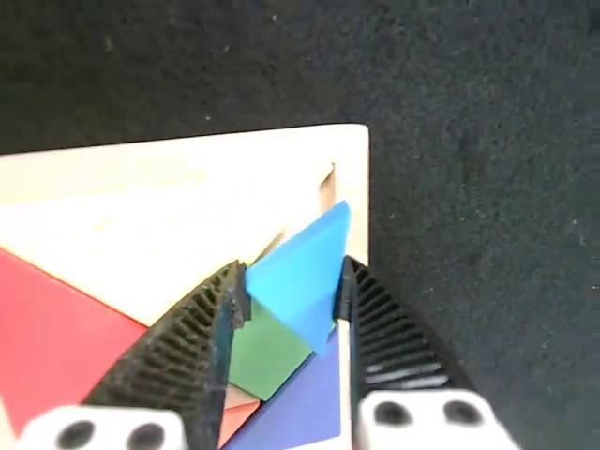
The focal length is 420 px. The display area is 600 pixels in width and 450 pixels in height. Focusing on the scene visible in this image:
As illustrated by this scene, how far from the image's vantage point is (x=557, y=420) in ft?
0.70

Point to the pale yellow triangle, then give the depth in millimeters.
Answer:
[142, 248], 124 millimeters

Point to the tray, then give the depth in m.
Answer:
(352, 159), 0.133 m

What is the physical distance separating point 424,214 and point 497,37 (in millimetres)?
61

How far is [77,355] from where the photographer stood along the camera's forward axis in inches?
5.04

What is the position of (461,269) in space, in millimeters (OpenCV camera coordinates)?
(64, 20, 164)

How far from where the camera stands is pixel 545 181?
161 mm

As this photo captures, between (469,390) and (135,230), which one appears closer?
(469,390)

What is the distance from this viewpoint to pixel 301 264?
0.382ft

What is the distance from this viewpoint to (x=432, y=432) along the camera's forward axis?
2.89 inches

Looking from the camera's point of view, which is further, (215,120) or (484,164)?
(484,164)

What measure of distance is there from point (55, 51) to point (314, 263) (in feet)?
0.28

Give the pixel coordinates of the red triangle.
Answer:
(56,329)

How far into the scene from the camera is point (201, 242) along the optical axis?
5.06 inches

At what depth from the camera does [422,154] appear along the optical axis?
0.469 ft

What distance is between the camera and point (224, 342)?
4.05 inches

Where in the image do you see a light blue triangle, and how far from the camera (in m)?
[306,258], 0.116 m

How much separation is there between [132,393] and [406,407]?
52 mm

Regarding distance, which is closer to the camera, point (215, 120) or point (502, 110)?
point (215, 120)

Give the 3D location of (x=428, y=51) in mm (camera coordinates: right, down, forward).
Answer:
(41, -51, 131)

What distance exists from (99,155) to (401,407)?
0.09 meters
